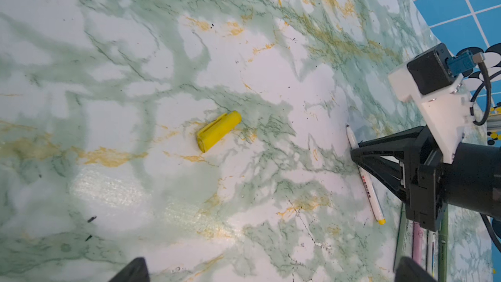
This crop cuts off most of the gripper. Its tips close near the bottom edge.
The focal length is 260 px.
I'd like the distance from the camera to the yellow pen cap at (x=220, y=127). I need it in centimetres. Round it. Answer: 20cm
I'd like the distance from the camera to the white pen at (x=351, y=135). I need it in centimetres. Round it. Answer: 32cm
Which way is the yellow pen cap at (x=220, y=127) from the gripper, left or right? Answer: Left
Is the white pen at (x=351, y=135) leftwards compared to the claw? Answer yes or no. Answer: No
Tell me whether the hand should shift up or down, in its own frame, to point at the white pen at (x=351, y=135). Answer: Down
